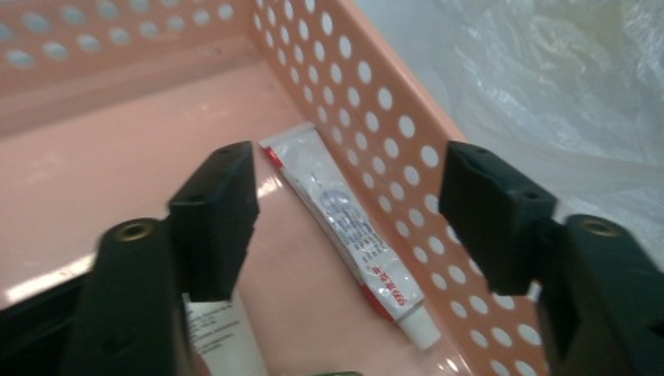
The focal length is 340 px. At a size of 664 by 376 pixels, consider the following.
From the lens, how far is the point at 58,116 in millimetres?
175

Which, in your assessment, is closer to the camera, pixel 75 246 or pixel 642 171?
pixel 75 246

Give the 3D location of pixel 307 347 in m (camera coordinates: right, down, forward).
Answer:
(-0.011, 0.073, 0.156)

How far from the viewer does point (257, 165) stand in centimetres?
18.8

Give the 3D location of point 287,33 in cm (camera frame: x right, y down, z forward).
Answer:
(-2.4, -8.2, 18.0)

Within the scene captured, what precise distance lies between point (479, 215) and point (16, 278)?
0.185 m

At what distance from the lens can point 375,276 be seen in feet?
0.521

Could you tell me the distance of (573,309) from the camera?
66 millimetres

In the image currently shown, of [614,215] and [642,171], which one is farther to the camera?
[642,171]

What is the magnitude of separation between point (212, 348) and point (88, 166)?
0.113 m

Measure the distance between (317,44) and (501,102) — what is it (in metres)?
0.155

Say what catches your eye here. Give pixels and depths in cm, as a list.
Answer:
- white labelled container (223, 332): 13.0 cm
- small white tube (350, 227): 16.8 cm

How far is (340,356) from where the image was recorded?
0.517ft

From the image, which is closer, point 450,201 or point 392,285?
point 450,201

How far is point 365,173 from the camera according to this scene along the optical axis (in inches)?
6.86

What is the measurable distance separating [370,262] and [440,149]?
6.5 centimetres

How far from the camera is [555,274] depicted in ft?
0.237

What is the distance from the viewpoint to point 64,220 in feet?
0.515
